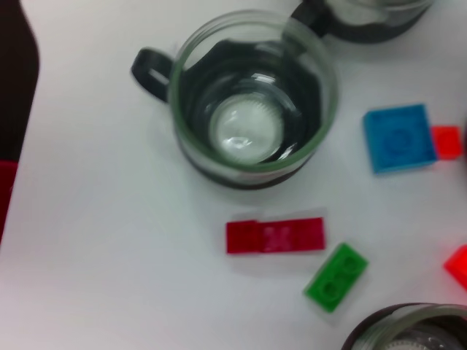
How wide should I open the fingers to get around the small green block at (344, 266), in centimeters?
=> 1.7 cm
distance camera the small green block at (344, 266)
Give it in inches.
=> 8.8 in
